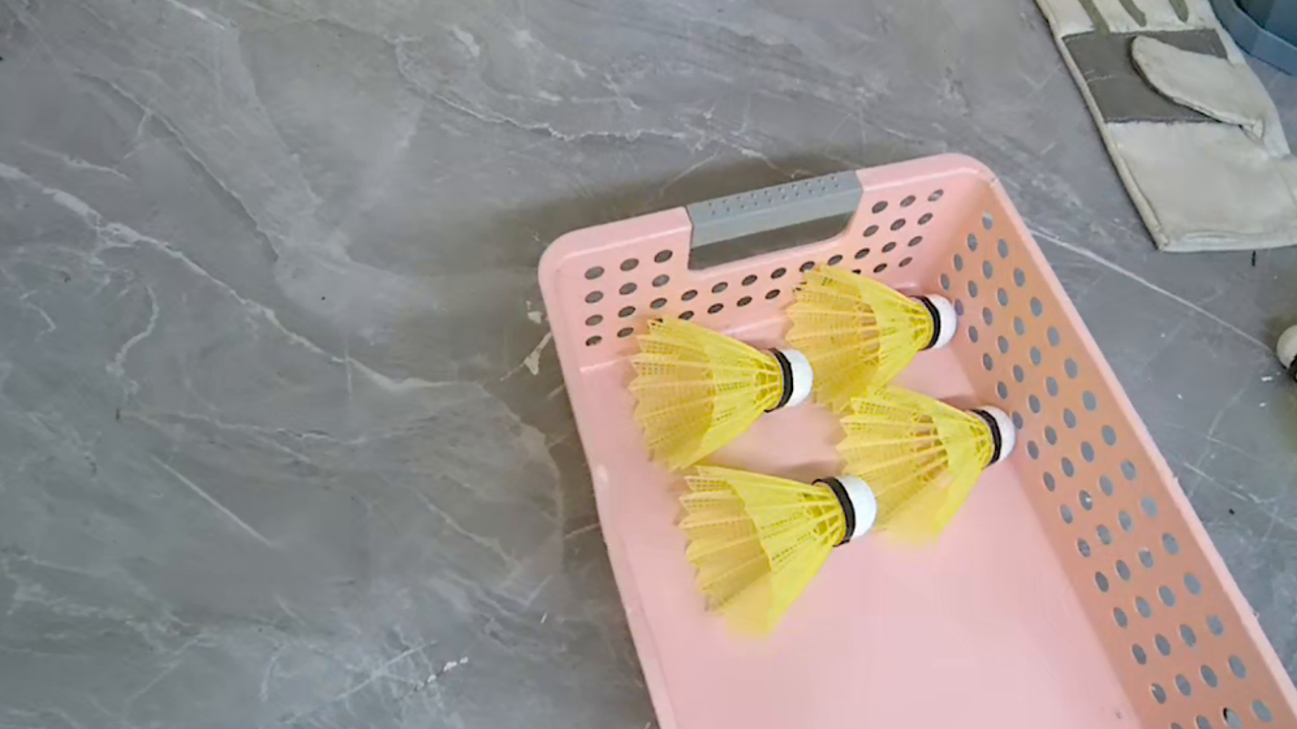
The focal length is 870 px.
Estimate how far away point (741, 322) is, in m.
0.425
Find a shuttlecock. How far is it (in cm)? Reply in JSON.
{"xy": [765, 527], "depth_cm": 32.9}
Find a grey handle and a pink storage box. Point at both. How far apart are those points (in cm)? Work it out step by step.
Grey handle: pixel (772, 218), depth ~ 37.0 cm
Pink storage box: pixel (1016, 658), depth ~ 37.5 cm
Gap in the image plane ~ 20.5 cm
Depth gap = 37.5 - 37.0 = 0.5 cm
Distance = sqrt(gap in the image plane**2 + depth gap**2) = sqrt(20.5**2 + 0.5**2) = 20.5 cm
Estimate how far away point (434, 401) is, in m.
0.387
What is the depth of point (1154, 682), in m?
0.361
